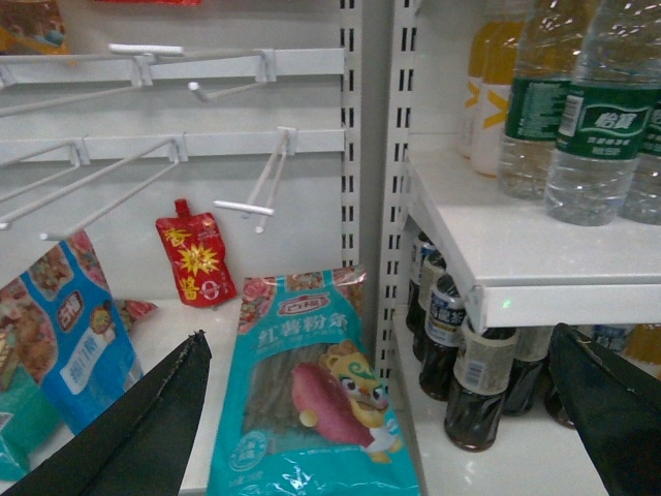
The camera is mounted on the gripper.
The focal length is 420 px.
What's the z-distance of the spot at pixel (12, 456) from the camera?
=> Close to 15.8 in.
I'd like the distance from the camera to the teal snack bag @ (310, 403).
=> It's 17.4 in away.
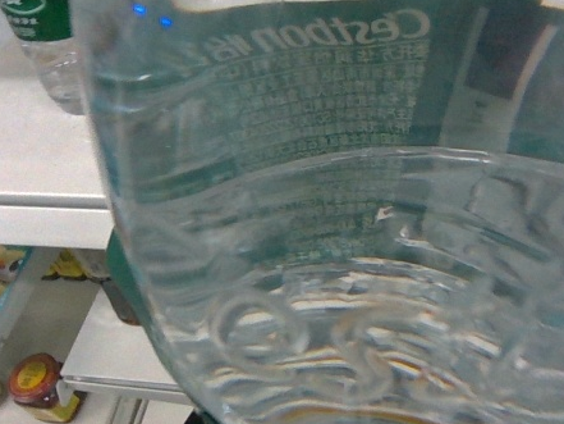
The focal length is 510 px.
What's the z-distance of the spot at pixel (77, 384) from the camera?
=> Close to 22.8 in.
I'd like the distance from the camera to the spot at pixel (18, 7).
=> It's 12.7 in away.
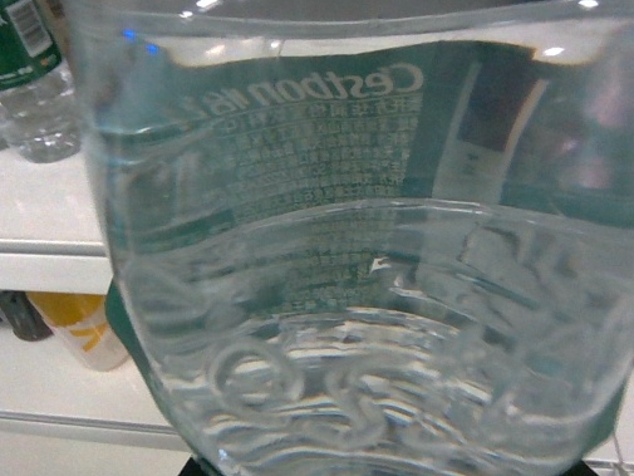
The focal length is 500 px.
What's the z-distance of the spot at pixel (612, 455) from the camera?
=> Close to 18.9 in.
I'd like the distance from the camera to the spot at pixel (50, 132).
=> It's 14.2 in away.
